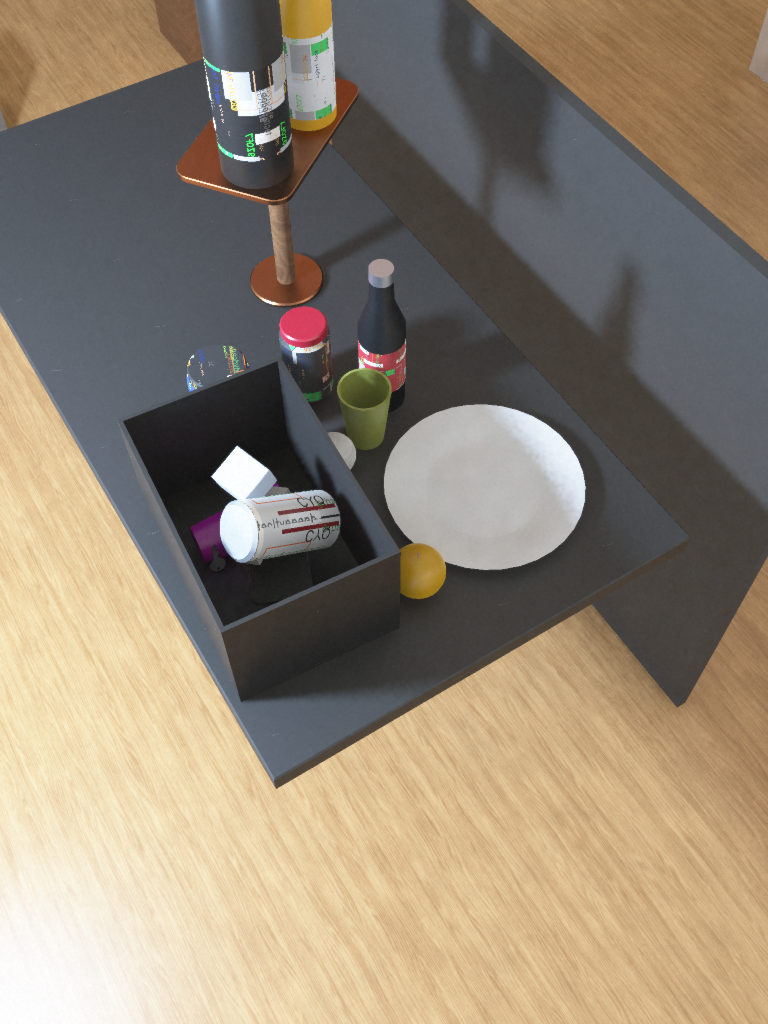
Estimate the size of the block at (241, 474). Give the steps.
Physical span: about 5.9 cm
Endpoints: (224, 461), (265, 494)
Span in the image = sqrt((265 - 224)^2 + (494 - 461)^2) = 53 px
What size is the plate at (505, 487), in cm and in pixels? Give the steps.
Physical span: about 24.8 cm
Endpoints: (384, 487), (584, 487)
Span in the image = 584 - 384 = 200 px
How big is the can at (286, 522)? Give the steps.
Physical span: about 13.3 cm
Endpoints: (220, 534), (339, 513)
Span in the image = sqrt((339 - 220)^2 + (534 - 513)^2) = 121 px
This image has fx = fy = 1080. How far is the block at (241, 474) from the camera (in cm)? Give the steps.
Depth = focal length * physical span / span in the image = 1080 * 5.9 / 53 = 120.2 cm
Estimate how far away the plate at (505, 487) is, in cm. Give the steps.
Depth = focal length * physical span / span in the image = 1080 * 24.8 / 200 = 133.9 cm
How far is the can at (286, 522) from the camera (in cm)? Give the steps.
Depth = focal length * physical span / span in the image = 1080 * 13.3 / 121 = 118.7 cm
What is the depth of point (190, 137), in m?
1.744
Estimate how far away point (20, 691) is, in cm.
199.4
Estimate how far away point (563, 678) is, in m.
2.003
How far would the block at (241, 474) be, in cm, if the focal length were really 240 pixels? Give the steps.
Depth = focal length * physical span / span in the image = 240 * 5.9 / 53 = 26.7 cm
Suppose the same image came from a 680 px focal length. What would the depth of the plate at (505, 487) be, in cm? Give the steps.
Depth = focal length * physical span / span in the image = 680 * 24.8 / 200 = 84.3 cm
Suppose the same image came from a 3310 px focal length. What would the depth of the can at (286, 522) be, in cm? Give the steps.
Depth = focal length * physical span / span in the image = 3310 * 13.3 / 121 = 363.8 cm
